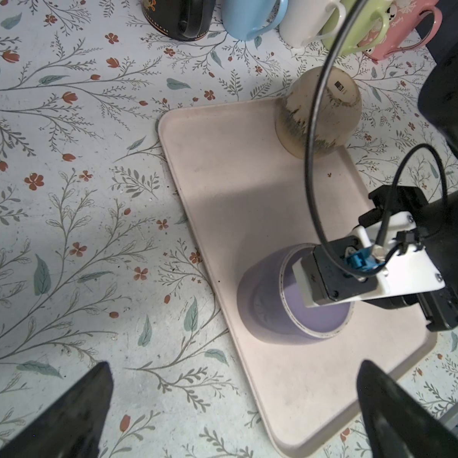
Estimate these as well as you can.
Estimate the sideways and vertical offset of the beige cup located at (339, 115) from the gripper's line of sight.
12.6 centimeters right, then 6.2 centimeters up

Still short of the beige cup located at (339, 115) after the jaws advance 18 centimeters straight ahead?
yes

